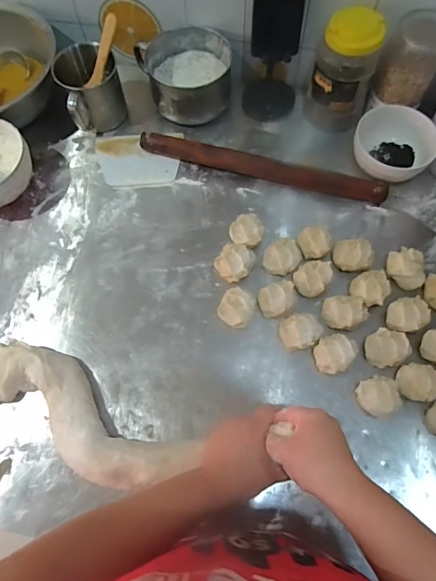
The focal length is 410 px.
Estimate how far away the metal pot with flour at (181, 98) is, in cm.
74.1
